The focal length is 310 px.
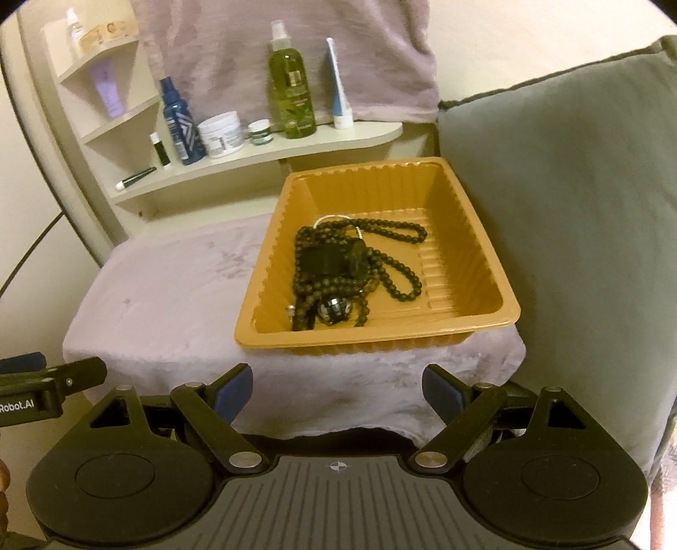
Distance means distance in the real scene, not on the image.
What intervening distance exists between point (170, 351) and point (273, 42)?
0.401 metres

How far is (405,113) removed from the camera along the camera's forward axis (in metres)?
0.398

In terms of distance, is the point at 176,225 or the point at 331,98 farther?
the point at 176,225

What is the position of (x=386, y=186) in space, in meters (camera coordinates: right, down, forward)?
(0.062, -0.134, 0.391)

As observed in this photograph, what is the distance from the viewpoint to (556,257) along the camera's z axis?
0.734 ft

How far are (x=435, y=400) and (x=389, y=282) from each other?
0.214 meters

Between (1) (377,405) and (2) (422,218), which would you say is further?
(2) (422,218)

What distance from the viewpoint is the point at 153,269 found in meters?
0.412

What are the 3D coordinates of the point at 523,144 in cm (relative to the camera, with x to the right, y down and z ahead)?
(17.0, -13.5, 23.5)

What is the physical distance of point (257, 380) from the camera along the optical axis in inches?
12.02

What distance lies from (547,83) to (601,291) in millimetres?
202

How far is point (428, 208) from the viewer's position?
15.52 inches

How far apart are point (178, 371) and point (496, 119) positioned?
0.431 meters

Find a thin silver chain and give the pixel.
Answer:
(360, 232)

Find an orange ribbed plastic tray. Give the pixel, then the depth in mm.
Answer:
(487, 315), 209 mm

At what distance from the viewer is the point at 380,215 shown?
409 mm

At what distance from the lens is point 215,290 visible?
36.0 centimetres

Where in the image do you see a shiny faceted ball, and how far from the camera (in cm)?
(334,315), 28.9 cm

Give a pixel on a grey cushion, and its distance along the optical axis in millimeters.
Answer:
(571, 233), 206 millimeters

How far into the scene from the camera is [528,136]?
8.97 inches

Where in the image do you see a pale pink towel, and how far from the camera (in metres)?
(169,305), 0.355 metres
